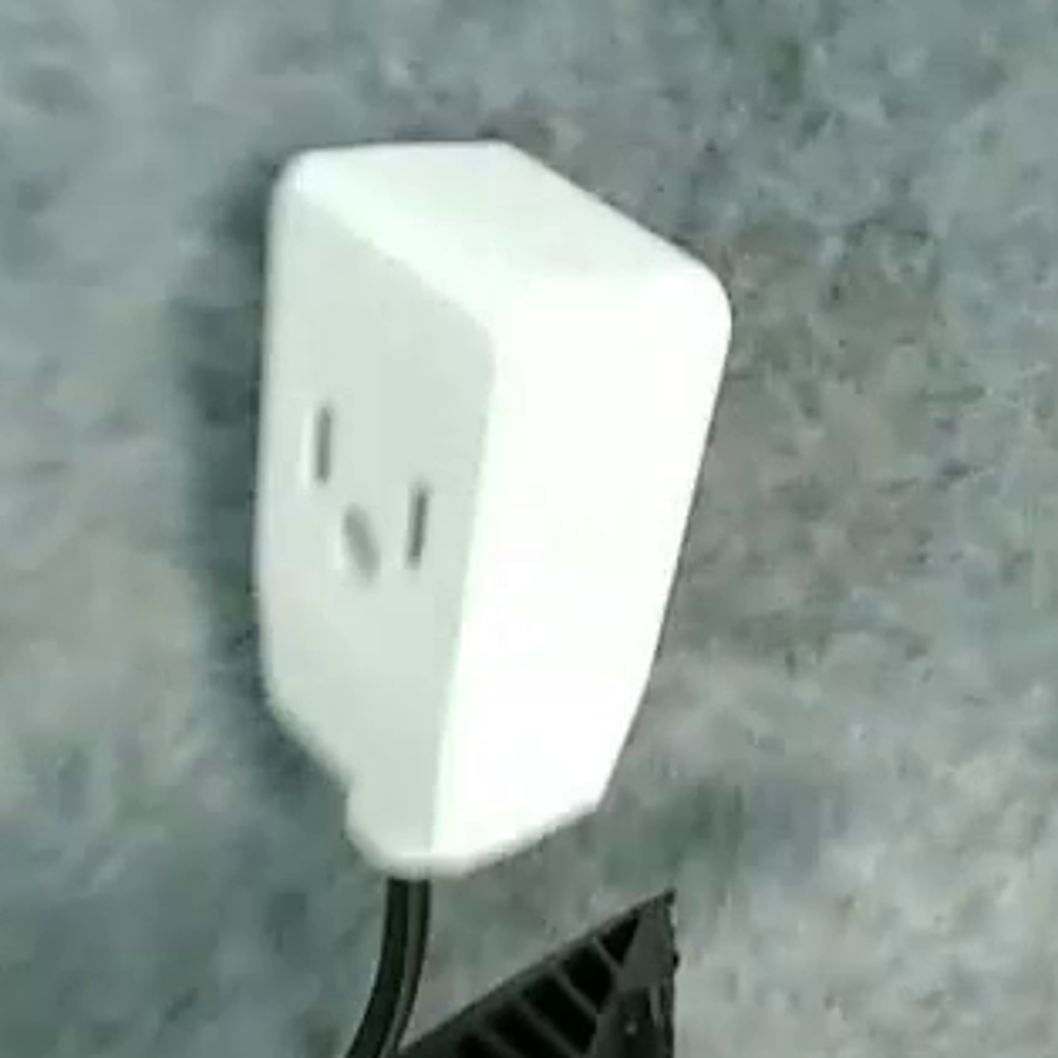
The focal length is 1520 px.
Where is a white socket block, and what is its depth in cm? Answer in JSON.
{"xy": [473, 496], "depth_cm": 10.6}
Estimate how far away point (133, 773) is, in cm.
14.4
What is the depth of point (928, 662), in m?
0.150
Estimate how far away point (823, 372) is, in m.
0.133
